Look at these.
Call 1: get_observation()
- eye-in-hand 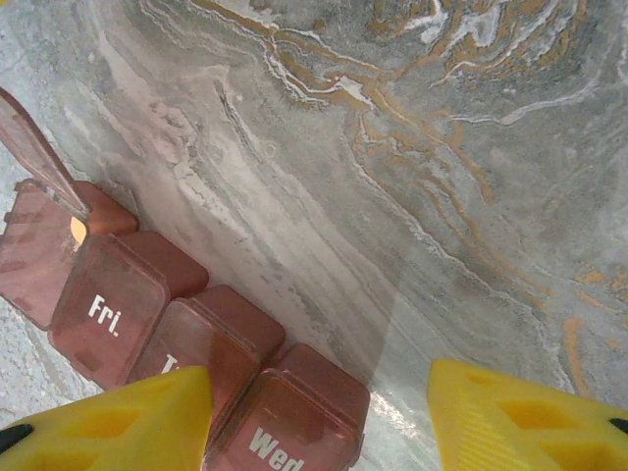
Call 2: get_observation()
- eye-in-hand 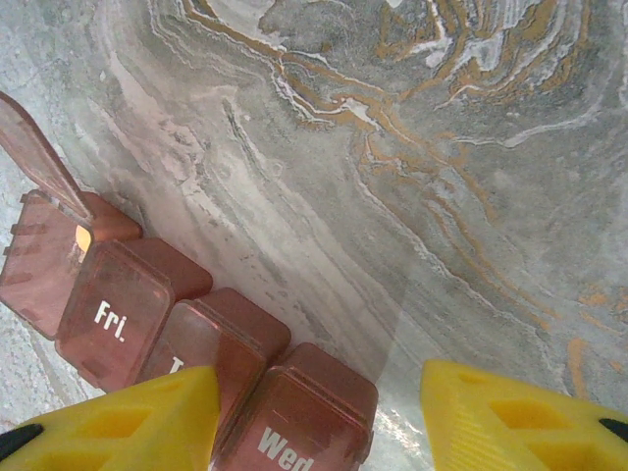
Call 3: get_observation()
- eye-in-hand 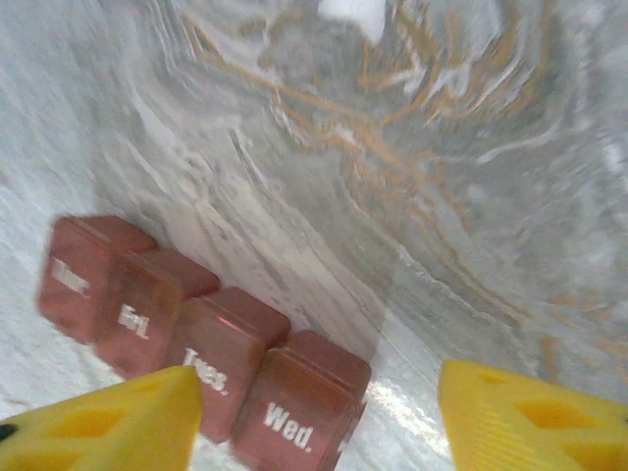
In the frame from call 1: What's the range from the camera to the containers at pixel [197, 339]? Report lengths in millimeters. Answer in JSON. {"result_mm": 94}
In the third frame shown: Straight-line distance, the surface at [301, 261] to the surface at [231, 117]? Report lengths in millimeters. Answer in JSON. {"result_mm": 53}
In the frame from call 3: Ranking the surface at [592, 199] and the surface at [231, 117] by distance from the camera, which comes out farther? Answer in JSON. {"result": "surface at [231, 117]"}
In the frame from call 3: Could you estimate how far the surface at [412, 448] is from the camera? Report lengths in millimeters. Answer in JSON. {"result_mm": 115}
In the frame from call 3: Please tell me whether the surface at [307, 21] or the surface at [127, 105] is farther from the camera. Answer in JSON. {"result": "surface at [127, 105]"}
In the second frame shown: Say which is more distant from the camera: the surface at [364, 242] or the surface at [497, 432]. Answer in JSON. {"result": "surface at [364, 242]"}
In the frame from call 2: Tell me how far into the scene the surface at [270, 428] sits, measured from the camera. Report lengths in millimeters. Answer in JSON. {"result_mm": 90}
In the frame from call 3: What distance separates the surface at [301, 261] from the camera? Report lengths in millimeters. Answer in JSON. {"result_mm": 121}
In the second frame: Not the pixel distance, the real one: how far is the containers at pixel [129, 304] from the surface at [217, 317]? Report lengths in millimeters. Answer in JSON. {"result_mm": 25}
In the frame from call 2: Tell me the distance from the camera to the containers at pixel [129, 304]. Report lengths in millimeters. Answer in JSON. {"result_mm": 100}
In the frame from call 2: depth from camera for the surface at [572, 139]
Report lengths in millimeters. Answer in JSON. {"result_mm": 87}
